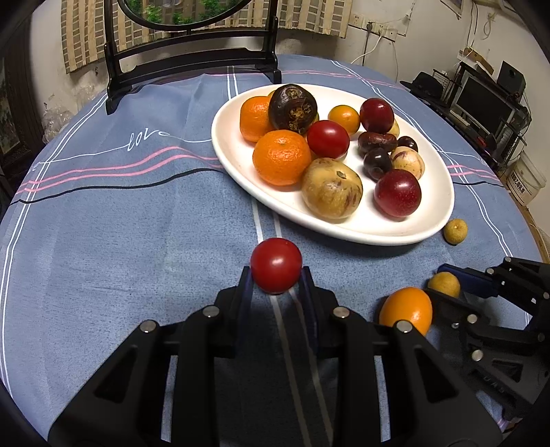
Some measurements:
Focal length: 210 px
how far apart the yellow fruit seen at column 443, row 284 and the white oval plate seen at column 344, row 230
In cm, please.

9.1 centimetres

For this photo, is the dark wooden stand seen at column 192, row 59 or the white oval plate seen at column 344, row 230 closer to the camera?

the white oval plate

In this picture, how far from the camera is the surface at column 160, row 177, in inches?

6.6 inches

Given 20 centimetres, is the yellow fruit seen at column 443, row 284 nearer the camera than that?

yes

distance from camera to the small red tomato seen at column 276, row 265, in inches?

4.3 inches

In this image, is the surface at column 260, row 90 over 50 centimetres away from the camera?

no

